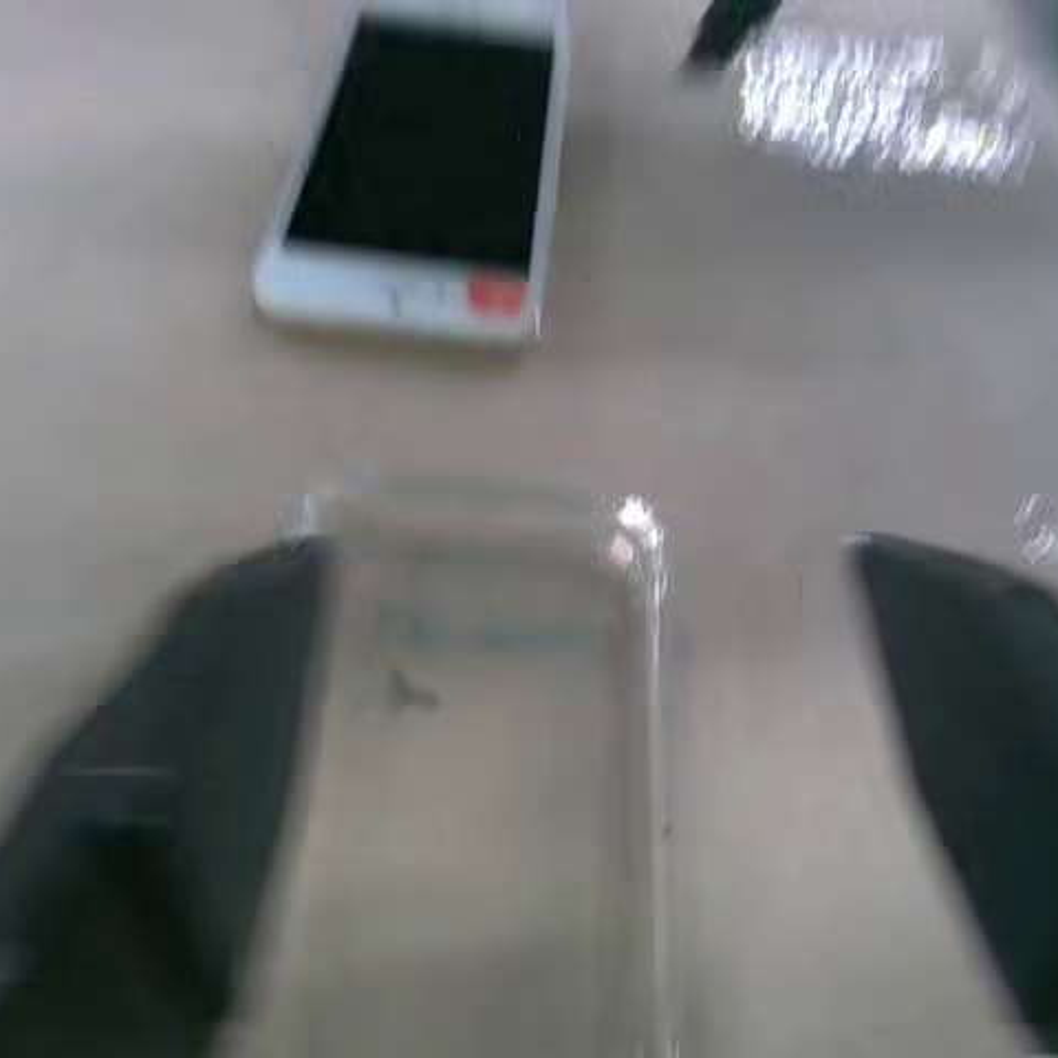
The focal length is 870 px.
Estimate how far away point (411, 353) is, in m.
0.16
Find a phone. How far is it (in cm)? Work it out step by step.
Position in the image: (411, 225)
Edge pixels: (309, 148), (557, 175)
Size in the image = √((557 - 309)² + (175 - 148)²) = 249 px
Physical size ≈ 5.3 cm
Depth = focal length × physical size / size in the image = 870 × 5.3 / 249 = 18.5 cm
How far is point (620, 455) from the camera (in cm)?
15.6
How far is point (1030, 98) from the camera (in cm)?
22.4
